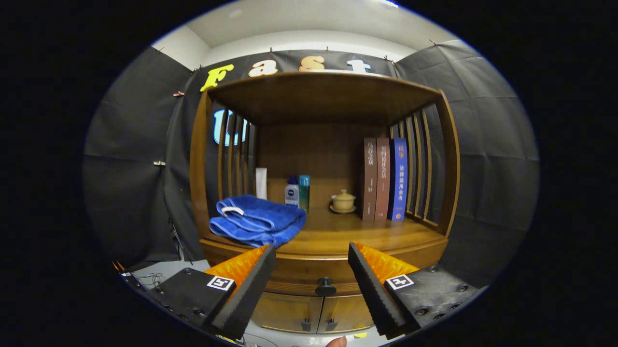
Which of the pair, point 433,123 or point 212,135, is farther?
point 212,135

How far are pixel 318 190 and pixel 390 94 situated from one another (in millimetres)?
433

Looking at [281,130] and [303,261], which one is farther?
[281,130]

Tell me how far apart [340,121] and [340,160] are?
0.170m

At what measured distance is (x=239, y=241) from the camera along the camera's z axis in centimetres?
26.5

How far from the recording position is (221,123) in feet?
1.135

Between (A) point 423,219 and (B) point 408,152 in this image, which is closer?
(A) point 423,219

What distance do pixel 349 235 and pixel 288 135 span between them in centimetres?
45.4

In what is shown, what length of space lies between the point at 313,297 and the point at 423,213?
35.1cm

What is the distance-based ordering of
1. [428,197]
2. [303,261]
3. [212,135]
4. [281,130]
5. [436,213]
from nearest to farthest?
[303,261] → [428,197] → [281,130] → [436,213] → [212,135]

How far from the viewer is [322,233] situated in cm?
34.5

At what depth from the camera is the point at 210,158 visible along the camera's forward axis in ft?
2.850

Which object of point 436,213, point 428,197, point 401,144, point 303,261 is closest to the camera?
point 303,261

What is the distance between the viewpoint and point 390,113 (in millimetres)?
410

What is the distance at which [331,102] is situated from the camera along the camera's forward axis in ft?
1.210

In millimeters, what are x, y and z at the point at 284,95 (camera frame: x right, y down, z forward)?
(-66, -229, 320)

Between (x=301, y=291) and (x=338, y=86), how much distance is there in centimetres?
48.5

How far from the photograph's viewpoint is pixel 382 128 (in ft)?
1.845

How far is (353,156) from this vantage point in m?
0.570

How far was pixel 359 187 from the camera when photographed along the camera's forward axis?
523mm

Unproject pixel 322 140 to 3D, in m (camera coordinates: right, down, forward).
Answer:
(0.036, -0.167, 0.573)

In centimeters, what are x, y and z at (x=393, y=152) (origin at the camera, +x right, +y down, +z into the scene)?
(22.7, -9.0, 39.7)

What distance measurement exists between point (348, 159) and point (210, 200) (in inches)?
36.43
